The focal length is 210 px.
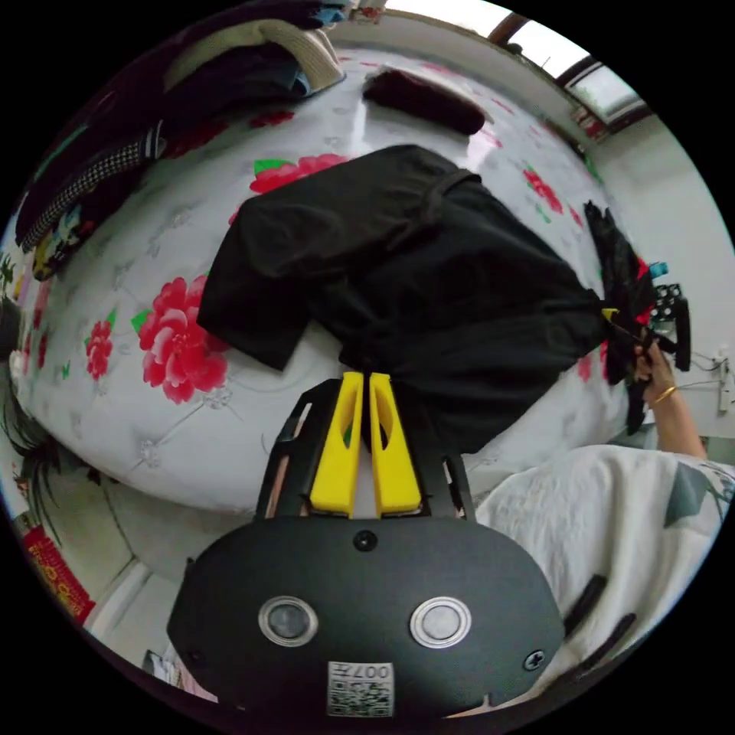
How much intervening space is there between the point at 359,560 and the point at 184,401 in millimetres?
261

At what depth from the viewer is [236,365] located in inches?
8.19

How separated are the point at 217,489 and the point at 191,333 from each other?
0.188 m

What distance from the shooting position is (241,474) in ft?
0.665

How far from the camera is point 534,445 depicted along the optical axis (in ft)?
0.954

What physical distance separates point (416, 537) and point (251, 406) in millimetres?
214

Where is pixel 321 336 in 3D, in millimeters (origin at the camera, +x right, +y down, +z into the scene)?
(-53, -41, 226)

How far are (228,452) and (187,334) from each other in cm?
14.6

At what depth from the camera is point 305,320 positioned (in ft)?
0.708

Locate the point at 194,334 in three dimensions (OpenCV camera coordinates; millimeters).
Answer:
(-206, -47, 199)

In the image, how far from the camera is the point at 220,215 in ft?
0.661

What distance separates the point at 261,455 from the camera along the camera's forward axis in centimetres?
20.8

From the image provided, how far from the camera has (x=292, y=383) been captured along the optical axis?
0.218 meters

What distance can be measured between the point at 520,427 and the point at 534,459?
8.3 cm

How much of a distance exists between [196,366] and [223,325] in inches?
2.64

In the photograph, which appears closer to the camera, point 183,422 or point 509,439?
point 183,422

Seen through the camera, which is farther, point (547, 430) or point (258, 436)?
point (547, 430)

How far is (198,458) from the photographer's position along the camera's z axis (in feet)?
0.633

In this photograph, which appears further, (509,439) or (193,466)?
(509,439)

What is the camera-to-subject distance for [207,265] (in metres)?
0.201

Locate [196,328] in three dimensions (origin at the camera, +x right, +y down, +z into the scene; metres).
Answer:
(-0.204, -0.054, 0.200)
